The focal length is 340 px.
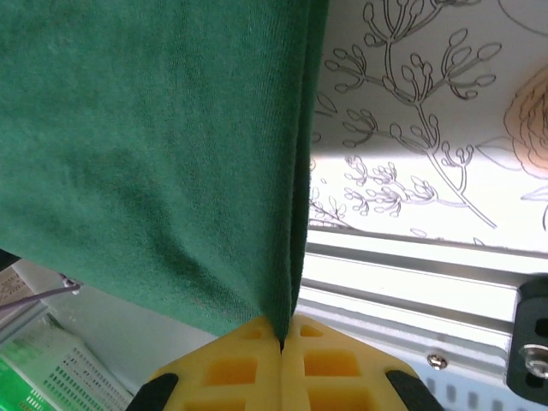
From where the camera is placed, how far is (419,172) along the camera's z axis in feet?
0.427

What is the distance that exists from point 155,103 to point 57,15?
6.8 centimetres

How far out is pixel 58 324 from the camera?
2.358 ft

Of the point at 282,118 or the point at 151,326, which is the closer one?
the point at 282,118

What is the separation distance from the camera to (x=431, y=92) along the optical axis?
11.2cm

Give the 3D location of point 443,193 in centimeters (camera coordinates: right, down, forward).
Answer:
(6.5, -0.4, 13.0)

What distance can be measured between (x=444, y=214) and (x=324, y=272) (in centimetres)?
7.9

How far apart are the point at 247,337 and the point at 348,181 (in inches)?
3.61

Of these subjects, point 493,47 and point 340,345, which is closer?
point 340,345

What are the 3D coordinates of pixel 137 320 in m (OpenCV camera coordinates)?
(-0.184, 0.152, 0.438)

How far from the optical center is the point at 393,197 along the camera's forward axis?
5.60 inches

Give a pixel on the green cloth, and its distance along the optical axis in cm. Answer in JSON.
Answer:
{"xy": [163, 163], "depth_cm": 14.7}

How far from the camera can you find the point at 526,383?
0.508ft

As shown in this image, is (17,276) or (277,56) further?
(17,276)

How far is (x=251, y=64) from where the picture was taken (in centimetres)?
10.0

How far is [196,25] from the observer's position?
4.48 inches

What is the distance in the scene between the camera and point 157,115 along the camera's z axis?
140 mm
